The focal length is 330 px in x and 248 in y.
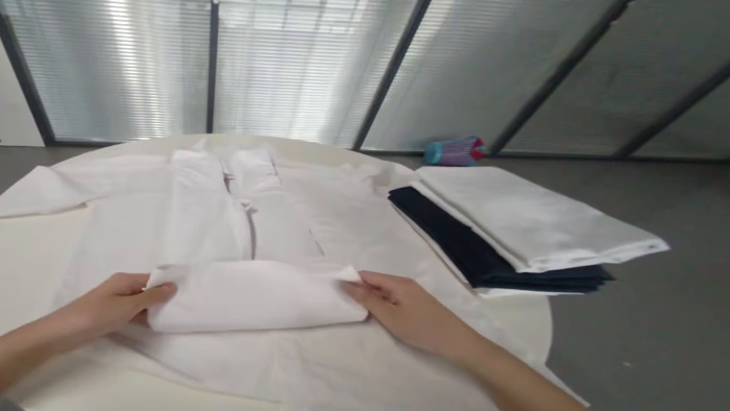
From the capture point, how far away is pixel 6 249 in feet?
0.90

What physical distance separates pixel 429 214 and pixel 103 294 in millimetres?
440

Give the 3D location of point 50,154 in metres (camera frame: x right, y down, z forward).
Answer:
(-2.068, -0.508, 1.689)

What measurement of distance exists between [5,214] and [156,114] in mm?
5320

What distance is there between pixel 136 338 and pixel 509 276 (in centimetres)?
40.7

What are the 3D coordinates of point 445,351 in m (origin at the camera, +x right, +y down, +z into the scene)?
(0.062, 0.165, 0.324)

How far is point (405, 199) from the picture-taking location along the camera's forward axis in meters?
0.58

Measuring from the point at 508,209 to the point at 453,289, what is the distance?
14.4 centimetres

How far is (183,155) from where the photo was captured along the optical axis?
21.65 inches

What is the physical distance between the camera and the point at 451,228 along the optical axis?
509 millimetres

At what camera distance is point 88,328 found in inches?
7.46

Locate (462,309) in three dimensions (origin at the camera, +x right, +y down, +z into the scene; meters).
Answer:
(0.100, 0.156, 0.442)

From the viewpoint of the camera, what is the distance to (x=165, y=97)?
4.64m

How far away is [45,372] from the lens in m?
0.20

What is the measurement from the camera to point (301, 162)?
0.68 meters

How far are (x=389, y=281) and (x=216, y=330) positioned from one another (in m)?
0.18

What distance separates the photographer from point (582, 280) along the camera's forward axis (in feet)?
1.62
